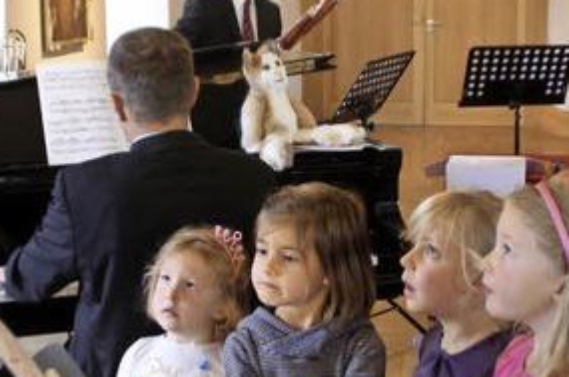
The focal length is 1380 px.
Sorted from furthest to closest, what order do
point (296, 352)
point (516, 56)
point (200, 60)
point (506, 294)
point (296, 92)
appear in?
point (296, 92) > point (516, 56) > point (200, 60) > point (296, 352) > point (506, 294)

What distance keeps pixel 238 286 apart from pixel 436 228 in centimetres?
59

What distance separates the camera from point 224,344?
2742mm

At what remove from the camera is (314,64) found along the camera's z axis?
491 cm

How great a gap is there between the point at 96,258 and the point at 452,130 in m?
11.5

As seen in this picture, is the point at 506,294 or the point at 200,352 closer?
the point at 506,294

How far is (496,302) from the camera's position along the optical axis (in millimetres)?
2074

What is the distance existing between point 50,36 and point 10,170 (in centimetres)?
522

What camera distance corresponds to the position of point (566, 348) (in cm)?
195

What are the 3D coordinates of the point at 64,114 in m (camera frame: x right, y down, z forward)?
(-0.58, -0.20, 3.67)

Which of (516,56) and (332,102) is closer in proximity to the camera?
(516,56)

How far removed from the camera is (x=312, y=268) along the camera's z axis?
2.58 meters

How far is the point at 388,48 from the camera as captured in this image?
1477 cm

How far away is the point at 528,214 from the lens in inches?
81.5

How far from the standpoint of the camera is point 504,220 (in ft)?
6.93

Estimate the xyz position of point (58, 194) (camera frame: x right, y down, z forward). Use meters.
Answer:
(-0.49, 0.01, 3.04)

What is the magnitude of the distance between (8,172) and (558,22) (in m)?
10.7

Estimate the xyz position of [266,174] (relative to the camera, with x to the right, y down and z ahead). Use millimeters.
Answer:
(-41, -32, 3172)

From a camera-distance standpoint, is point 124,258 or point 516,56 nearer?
point 124,258

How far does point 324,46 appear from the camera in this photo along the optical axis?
14784mm

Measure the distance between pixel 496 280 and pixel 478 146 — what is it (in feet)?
35.4

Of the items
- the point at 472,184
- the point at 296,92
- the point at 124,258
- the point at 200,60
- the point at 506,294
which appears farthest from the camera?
the point at 296,92

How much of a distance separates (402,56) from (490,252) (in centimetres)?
365
